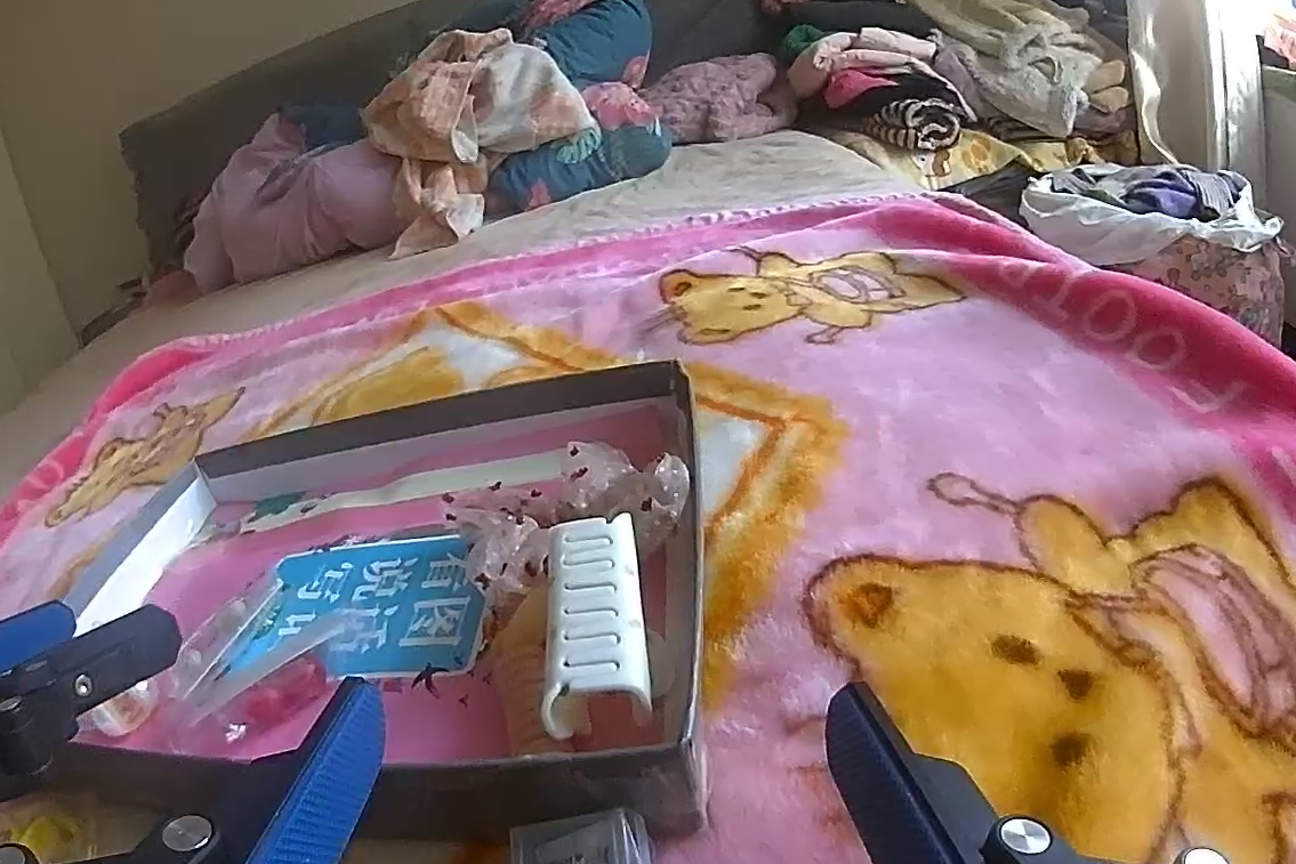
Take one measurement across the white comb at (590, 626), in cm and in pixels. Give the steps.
True size ≈ 2.6 cm
Endpoints: (549, 630), (643, 622)
Size in pixels = √((643 − 549)² + (630 − 622)²) = 94 px
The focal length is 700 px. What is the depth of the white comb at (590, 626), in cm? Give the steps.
Depth = focal length × true size / size in pixels = 700 × 2.6 / 94 = 19.4 cm
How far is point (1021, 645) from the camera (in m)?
0.186
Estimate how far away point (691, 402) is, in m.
0.286
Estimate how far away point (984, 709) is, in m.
0.170
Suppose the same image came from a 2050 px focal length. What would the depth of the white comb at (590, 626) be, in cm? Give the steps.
Depth = focal length × true size / size in pixels = 2050 × 2.6 / 94 = 56.7 cm
